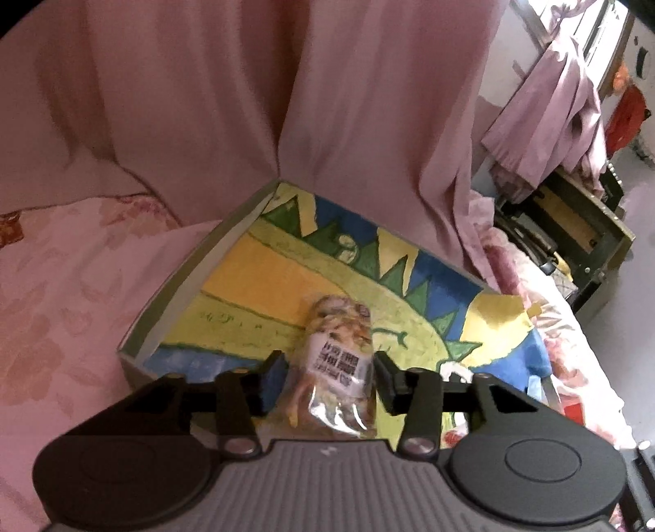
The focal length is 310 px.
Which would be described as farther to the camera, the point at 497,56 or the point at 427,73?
the point at 497,56

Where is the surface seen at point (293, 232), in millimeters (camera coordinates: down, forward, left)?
(-53, 300, 37)

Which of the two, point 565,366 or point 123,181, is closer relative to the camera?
point 123,181

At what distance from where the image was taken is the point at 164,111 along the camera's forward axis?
0.238 meters

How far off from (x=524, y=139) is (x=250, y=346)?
73.3 centimetres

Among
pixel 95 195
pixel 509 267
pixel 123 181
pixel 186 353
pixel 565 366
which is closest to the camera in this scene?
pixel 186 353

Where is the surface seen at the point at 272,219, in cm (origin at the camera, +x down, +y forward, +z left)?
(-6.7, 29.9, 5.8)

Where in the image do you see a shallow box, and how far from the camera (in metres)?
(172,295), 0.164 metres

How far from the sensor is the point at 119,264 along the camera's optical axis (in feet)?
0.582

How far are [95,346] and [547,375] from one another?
403 mm

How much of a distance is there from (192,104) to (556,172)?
873 mm

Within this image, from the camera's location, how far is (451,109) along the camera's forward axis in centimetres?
34.0

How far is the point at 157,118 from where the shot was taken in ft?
0.782

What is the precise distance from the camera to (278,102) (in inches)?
12.67

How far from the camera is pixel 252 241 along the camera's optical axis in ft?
0.866

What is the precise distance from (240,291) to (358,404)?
0.131m

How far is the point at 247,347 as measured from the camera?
0.620ft

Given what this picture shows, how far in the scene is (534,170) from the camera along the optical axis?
0.562 metres
